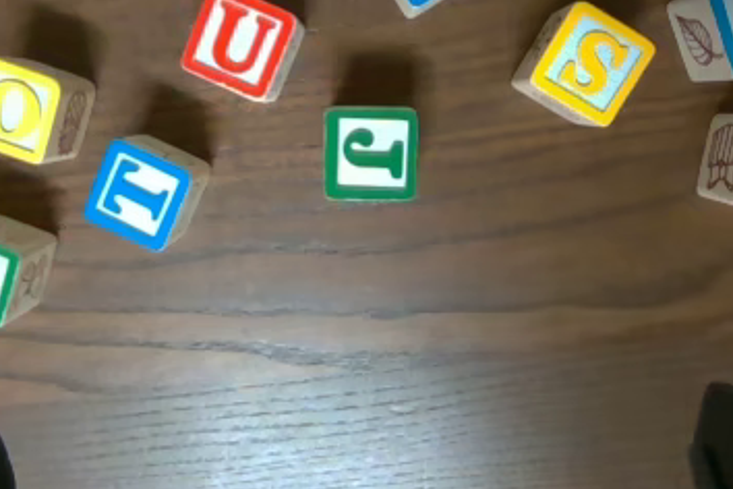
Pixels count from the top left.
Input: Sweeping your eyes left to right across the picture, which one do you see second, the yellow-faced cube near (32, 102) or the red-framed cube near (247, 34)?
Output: The red-framed cube.
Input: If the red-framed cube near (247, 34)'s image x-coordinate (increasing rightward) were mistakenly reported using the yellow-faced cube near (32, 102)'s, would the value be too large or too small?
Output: Too small.
